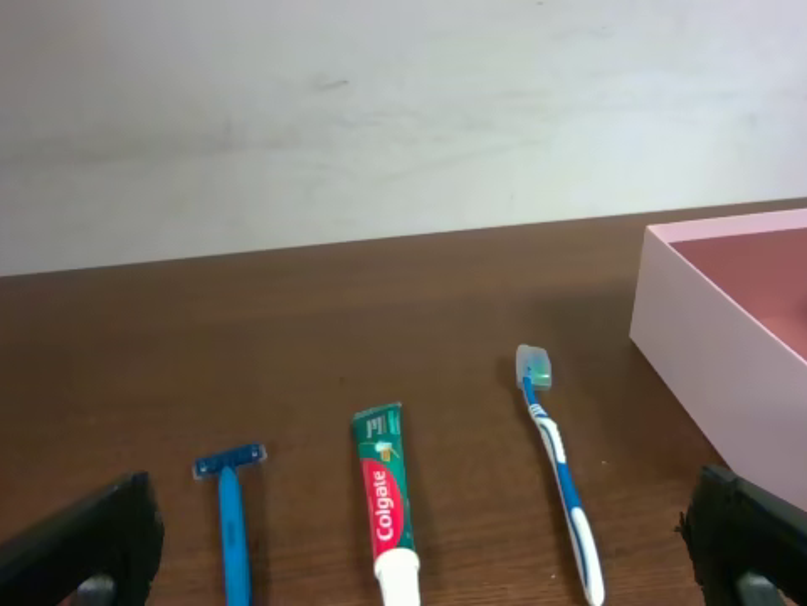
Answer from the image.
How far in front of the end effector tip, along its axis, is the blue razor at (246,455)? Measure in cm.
18.5

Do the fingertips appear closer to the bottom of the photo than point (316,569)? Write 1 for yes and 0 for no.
0

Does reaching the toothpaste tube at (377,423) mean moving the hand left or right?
left

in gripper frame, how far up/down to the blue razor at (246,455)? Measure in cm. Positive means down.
15.5

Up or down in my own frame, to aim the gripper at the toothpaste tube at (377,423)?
down

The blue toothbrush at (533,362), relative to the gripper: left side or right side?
right

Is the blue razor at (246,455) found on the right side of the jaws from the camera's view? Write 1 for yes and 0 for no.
0

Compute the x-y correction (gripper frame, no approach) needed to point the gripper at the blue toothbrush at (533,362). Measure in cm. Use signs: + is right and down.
(7.2, 12.9)

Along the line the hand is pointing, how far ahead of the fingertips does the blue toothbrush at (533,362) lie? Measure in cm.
24.8

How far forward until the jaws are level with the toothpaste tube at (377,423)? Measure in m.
0.190

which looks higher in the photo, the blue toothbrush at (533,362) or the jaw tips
the blue toothbrush at (533,362)

